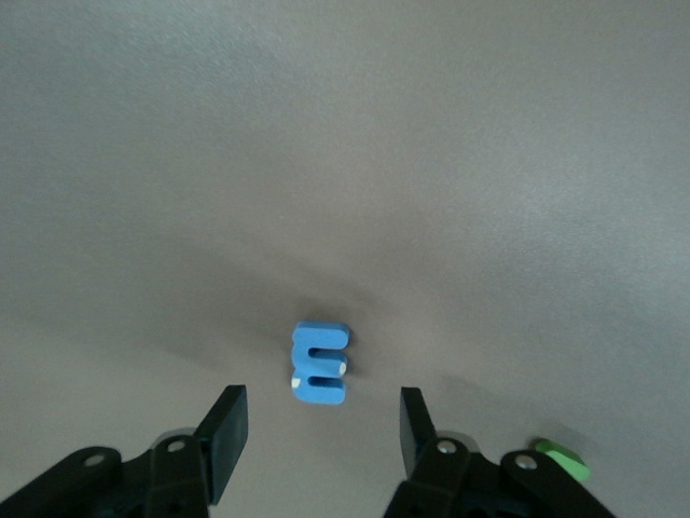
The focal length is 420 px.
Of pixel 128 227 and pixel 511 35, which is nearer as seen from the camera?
pixel 511 35

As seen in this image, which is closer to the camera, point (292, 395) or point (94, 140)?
point (94, 140)

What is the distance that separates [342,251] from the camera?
0.581 ft

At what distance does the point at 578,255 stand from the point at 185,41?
0.586 feet

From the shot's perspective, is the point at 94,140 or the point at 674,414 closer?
the point at 94,140

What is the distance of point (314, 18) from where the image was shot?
15.5 centimetres

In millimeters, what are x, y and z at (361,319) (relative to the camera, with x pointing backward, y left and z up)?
(-185, -6, -25)

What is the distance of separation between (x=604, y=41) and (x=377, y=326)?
140 mm

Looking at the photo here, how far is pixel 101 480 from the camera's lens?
0.329 ft

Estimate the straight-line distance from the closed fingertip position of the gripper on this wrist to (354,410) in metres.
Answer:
0.035

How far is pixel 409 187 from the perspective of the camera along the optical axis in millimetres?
169

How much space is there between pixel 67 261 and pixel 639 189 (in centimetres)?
24.3

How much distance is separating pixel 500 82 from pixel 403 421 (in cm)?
13.1

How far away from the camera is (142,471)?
110 mm

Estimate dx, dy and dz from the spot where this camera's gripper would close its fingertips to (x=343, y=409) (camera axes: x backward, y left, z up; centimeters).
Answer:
(-3.2, -0.8, -0.6)

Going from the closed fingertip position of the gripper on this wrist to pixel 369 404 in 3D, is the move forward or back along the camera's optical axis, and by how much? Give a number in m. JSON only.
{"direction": "forward", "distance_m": 0.031}

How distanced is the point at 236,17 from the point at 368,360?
5.89 inches

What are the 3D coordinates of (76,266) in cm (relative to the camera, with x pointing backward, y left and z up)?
(-18.3, 12.1, -0.1)

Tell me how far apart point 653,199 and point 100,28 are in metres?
0.227

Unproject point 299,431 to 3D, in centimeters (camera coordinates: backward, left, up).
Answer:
(-20.0, 2.4, -8.0)

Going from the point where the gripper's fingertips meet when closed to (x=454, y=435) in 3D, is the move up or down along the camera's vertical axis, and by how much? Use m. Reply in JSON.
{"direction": "down", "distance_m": 0.019}

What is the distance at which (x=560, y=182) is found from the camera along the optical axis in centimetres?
16.7

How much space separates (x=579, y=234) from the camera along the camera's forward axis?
172mm

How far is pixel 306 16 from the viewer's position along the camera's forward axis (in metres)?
0.155

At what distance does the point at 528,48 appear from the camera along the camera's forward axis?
0.507ft
